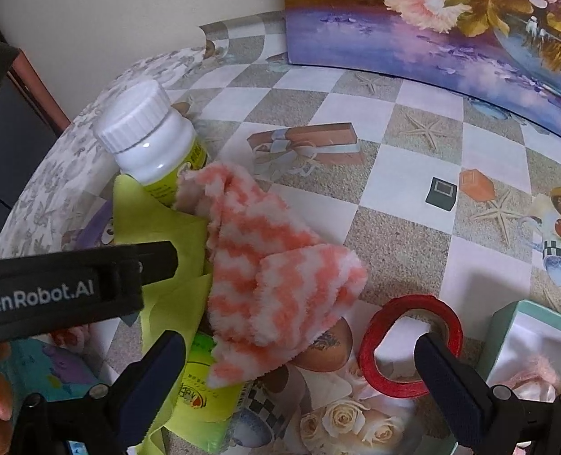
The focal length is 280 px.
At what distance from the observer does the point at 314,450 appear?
4.42 inches

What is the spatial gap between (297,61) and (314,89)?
2.63 inches

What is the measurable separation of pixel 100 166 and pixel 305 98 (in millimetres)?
266

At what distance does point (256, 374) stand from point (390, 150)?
0.18m

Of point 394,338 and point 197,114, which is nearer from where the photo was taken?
point 394,338

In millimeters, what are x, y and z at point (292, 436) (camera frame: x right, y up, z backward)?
(5, -114, -119)

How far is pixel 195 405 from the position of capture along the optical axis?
117 millimetres

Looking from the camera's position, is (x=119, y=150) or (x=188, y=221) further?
(x=188, y=221)

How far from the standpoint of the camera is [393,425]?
109mm

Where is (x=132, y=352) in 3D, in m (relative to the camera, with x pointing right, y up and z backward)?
(-0.110, -0.088, -0.165)

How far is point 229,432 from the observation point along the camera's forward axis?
115mm

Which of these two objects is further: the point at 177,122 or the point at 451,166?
the point at 451,166

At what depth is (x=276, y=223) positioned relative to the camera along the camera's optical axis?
144 mm

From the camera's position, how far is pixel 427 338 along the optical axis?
0.291ft

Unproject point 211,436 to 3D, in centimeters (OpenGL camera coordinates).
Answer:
(-3.8, -10.7, -10.9)

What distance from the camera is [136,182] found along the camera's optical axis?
15.6cm

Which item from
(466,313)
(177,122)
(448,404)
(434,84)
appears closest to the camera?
(448,404)

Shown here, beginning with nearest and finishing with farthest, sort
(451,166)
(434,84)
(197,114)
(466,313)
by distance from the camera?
(466,313) < (451,166) < (434,84) < (197,114)

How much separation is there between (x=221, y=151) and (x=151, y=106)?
0.11 meters

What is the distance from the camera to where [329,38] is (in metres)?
0.25

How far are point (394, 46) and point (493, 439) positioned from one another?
0.31 m

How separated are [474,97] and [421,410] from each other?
288 millimetres

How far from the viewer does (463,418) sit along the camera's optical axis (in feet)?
0.18
